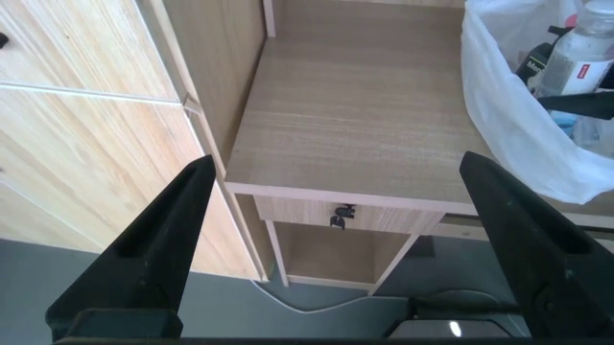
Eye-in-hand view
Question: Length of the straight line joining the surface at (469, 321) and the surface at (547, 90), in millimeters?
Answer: Roughly 836 mm in a straight line.

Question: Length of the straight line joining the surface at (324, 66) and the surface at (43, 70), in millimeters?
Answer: Roughly 387 mm in a straight line.

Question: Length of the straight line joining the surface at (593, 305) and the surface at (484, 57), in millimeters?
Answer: Roughly 436 mm in a straight line.

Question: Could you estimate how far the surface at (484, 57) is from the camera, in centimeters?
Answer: Depth: 42.1 cm.

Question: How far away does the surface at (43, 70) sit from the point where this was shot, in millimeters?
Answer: Close to 330 mm.

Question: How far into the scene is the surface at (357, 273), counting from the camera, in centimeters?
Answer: That's 94.1 cm.

